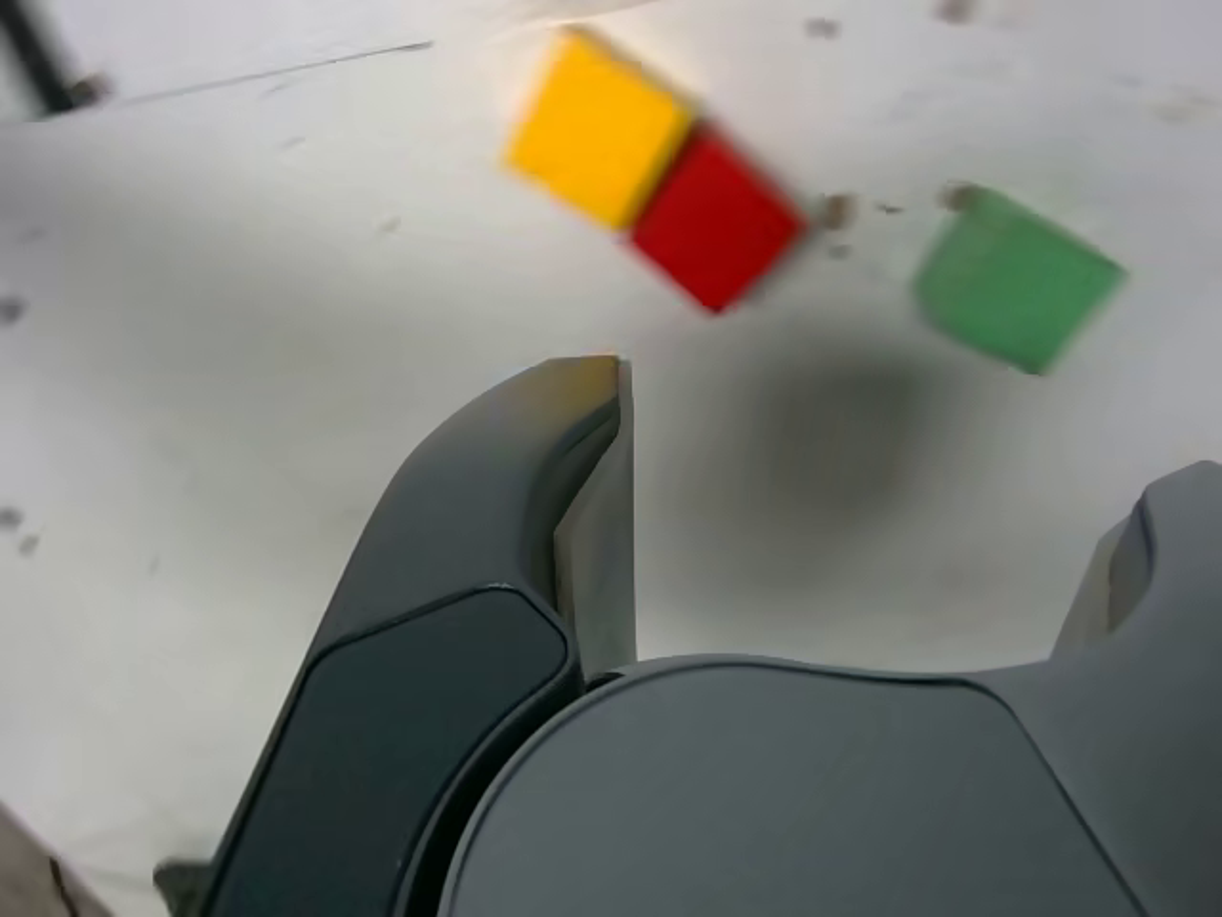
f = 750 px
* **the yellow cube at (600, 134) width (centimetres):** 4.1
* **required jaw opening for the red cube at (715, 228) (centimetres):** 4.4
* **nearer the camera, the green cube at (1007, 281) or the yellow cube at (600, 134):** yellow cube
